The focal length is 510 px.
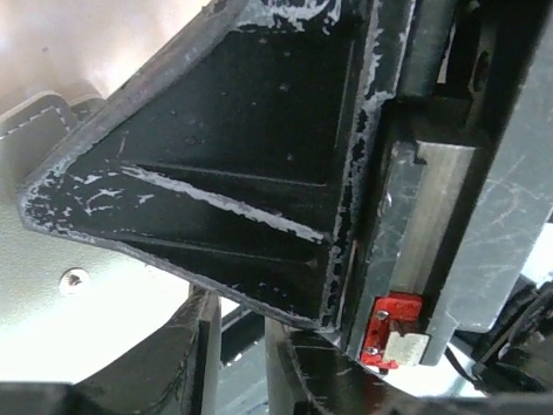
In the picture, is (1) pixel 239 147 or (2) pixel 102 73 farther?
(2) pixel 102 73

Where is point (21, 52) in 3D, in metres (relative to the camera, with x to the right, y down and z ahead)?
(-0.062, -0.038, 0.120)

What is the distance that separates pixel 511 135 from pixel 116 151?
0.241 feet

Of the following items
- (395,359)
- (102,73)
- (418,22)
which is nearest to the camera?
(418,22)

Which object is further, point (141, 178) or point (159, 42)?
point (159, 42)

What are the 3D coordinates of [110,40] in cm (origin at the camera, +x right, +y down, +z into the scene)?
(-4.4, -4.4, 13.4)

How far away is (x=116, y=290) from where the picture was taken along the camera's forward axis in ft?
0.514

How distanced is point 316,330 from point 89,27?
94mm

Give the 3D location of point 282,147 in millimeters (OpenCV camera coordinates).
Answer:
(1, -11, 98)

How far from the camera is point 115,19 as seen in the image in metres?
0.132

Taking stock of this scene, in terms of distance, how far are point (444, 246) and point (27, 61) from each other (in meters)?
0.106

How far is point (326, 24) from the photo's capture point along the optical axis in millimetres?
75

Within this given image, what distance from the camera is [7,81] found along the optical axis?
0.398 feet

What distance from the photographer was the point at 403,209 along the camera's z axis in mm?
75

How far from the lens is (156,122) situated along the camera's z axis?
0.099 metres

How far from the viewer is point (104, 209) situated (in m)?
0.114

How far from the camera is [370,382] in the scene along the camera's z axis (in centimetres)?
7.8

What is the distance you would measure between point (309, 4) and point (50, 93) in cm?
8.1

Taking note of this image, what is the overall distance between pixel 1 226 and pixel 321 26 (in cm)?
9.4

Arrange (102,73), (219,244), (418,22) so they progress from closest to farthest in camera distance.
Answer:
1. (418,22)
2. (219,244)
3. (102,73)

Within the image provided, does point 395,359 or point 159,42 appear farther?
point 159,42

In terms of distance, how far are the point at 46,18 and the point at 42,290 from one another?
0.073 m

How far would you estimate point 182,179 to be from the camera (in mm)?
102
